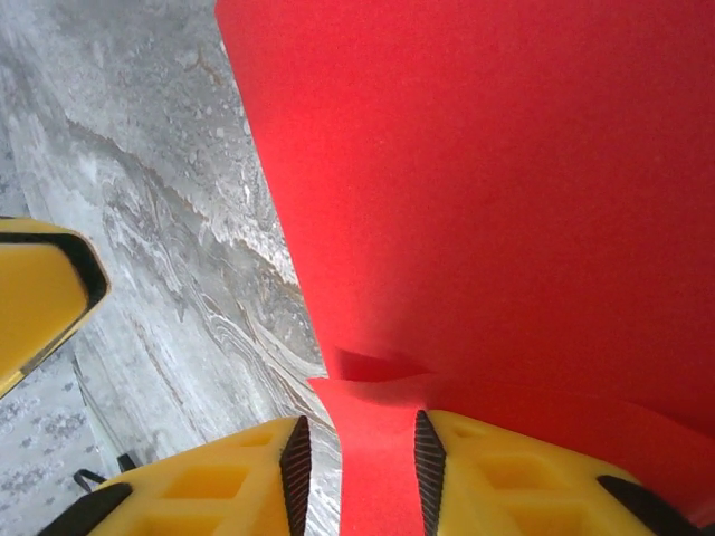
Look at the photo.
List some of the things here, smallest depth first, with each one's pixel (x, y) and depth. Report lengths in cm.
1. red paper sheet: [514, 192], 6.5 cm
2. yellow and black object: [51, 278], 8.4 cm
3. red paper sheet: [373, 421], 10.6 cm

